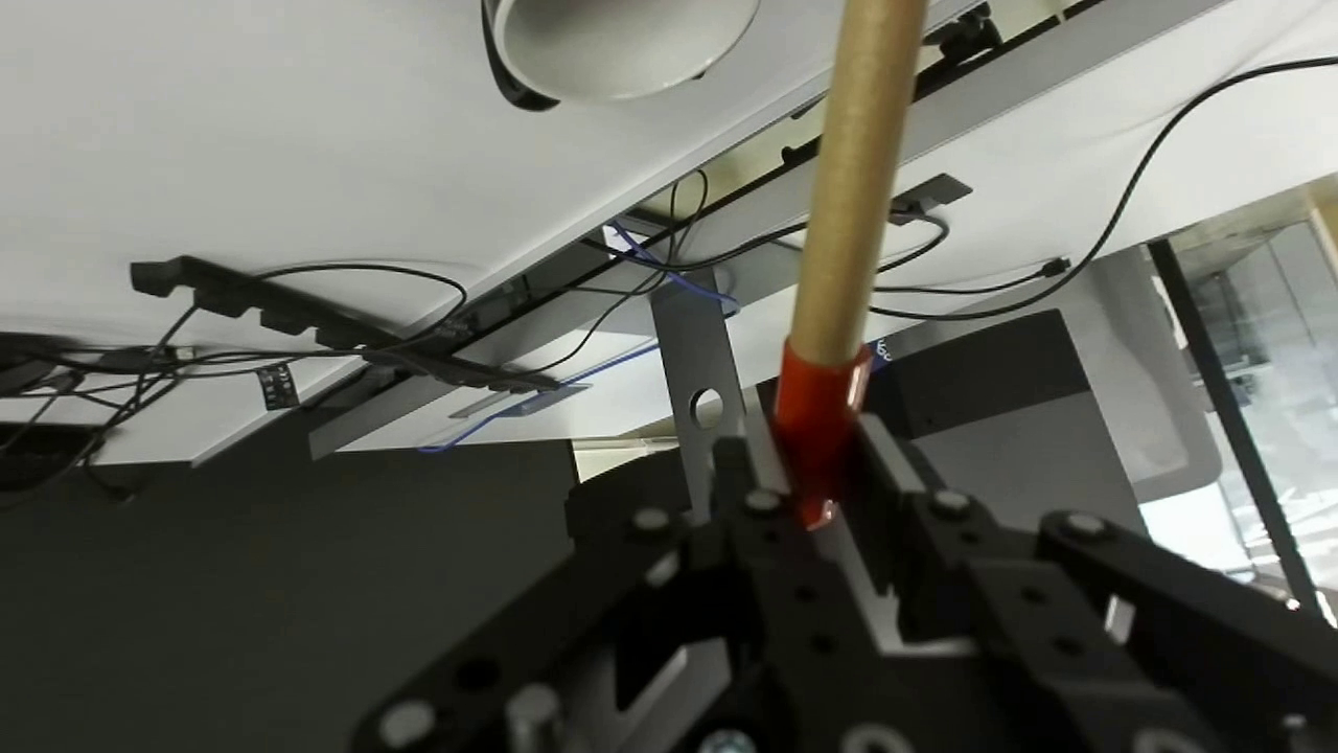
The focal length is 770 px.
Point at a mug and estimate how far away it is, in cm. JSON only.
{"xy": [592, 50], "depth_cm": 25.5}
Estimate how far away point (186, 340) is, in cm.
61.0
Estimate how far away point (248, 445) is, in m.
1.13
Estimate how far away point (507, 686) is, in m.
0.09
